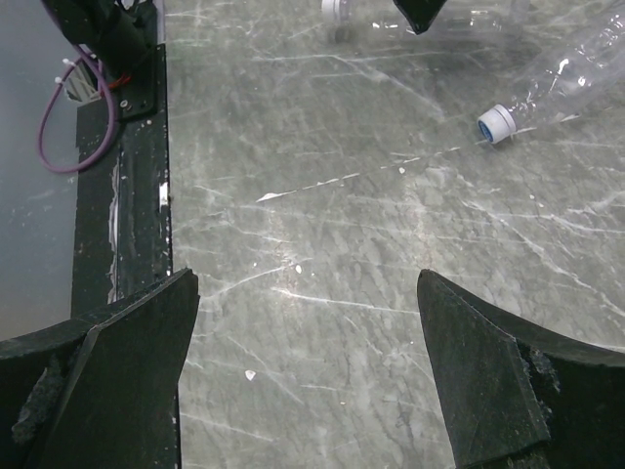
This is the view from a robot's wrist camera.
If we want the gripper closer to the bottle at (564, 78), do we nudge it right or left?
(a) left
(b) right
(b) right
is the claw on the left of the white cap at (495, 122)?
(a) No
(b) Yes
(b) Yes
Moving forward 93mm, would the gripper's fingertips stop short of the white cap at (495, 122)?
(a) Yes
(b) No
(a) Yes
